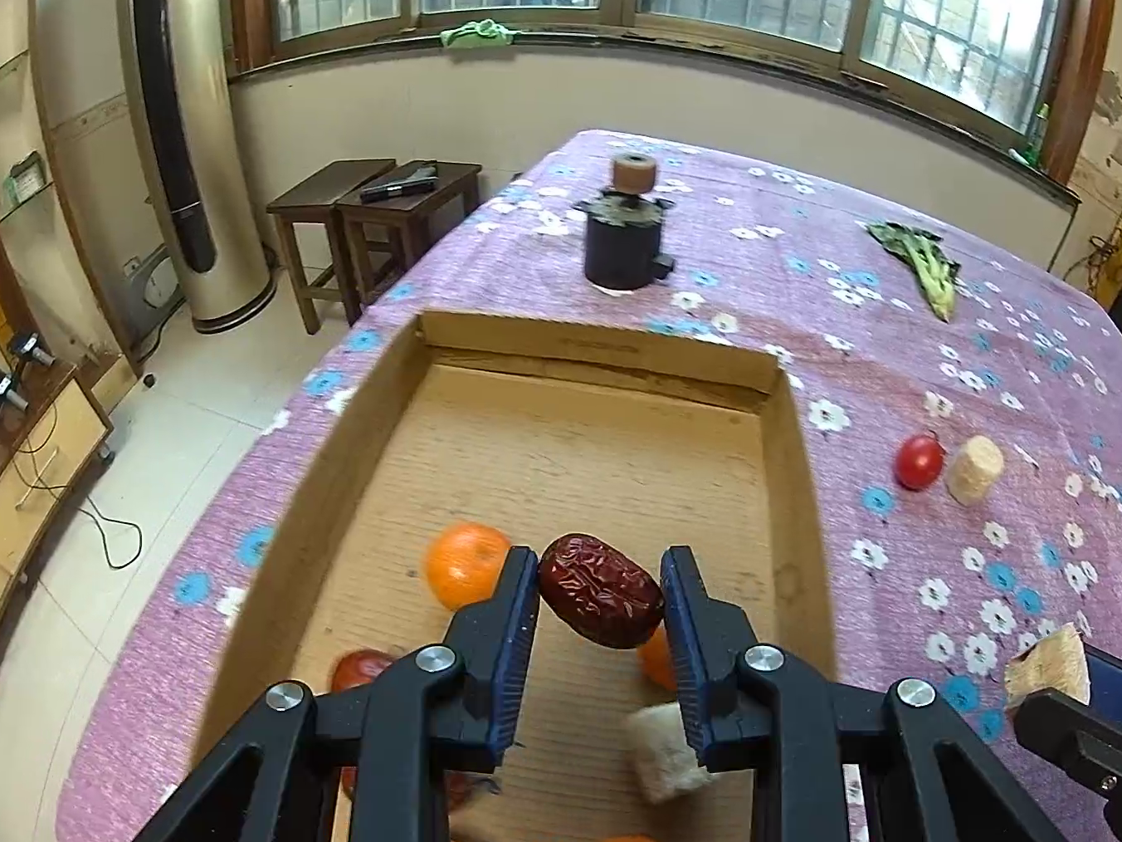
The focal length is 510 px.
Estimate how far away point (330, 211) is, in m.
1.130
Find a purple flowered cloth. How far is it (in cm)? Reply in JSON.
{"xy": [782, 258], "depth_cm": 42.5}
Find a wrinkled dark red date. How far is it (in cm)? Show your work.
Location: (597, 591)
Opposite edges: (543, 553), (652, 630)
Size in pixels = √((652 - 543)² + (630 - 553)²) = 133 px
Real size ≈ 3.1 cm
Distance from the camera = focal length · real size / size in pixels = 510 · 3.1 / 133 = 11.9 cm
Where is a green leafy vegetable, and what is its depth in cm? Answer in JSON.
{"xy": [915, 247], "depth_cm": 45.8}
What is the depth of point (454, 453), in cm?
24.4
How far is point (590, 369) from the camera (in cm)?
28.2
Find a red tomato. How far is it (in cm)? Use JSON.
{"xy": [920, 457], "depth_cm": 24.4}
